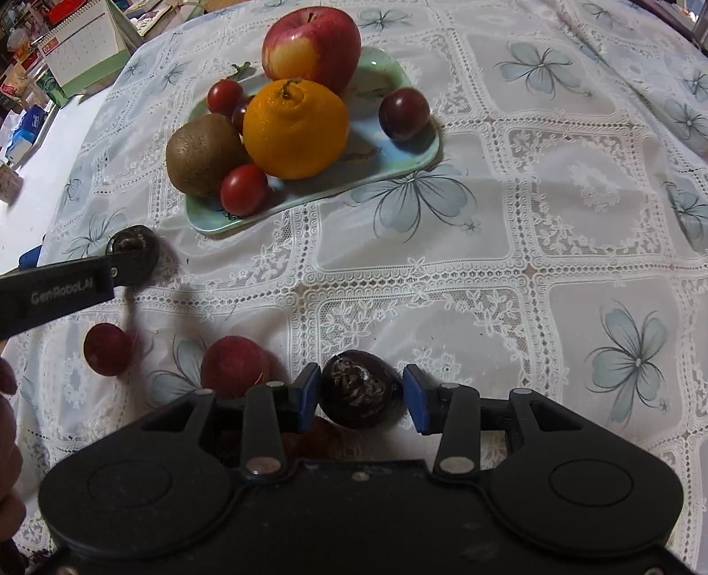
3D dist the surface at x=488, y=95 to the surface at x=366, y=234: 0.156 m.
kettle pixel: Kettle not visible.
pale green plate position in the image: x=398, y=159
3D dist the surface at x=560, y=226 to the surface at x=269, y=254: 0.186 m.
